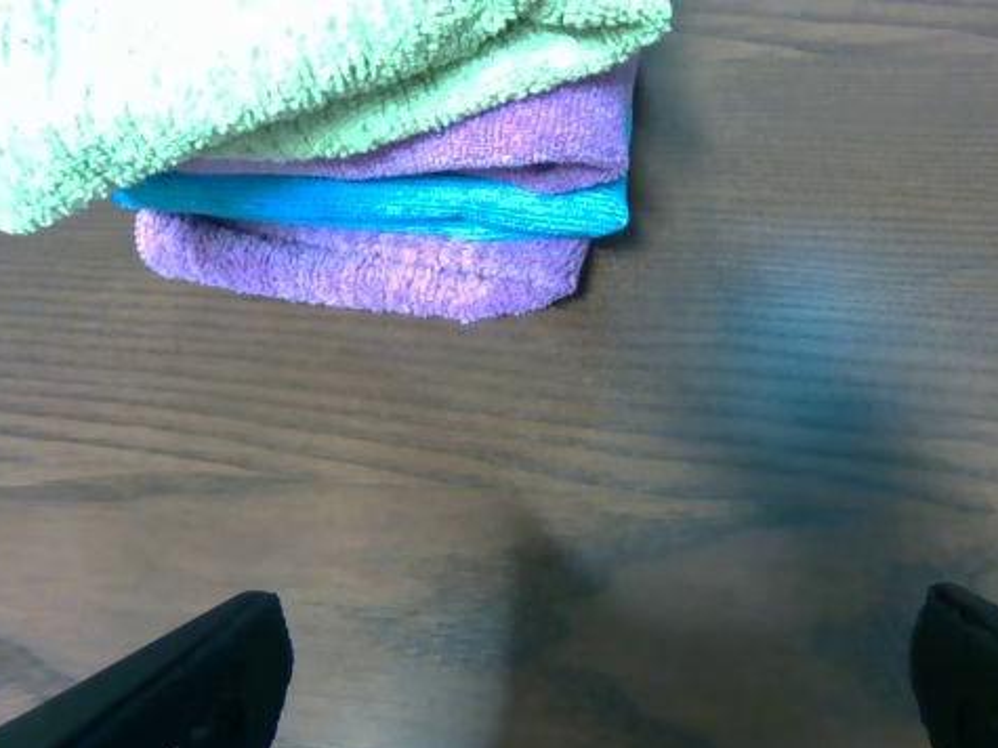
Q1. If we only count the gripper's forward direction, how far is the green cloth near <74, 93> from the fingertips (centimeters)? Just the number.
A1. 7.8

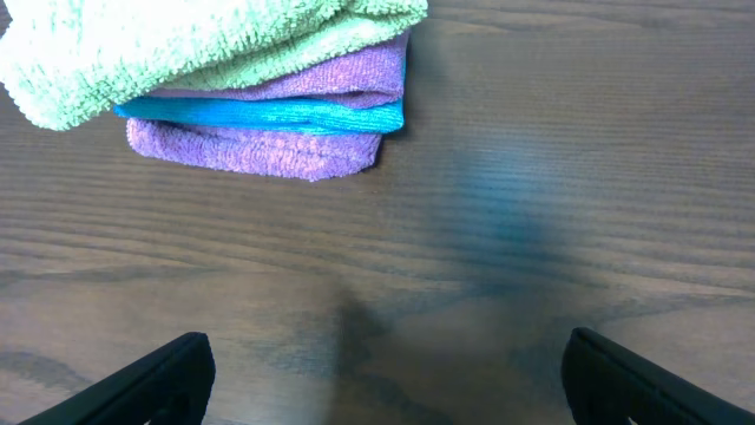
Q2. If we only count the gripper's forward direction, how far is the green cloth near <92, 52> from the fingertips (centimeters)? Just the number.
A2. 7.8

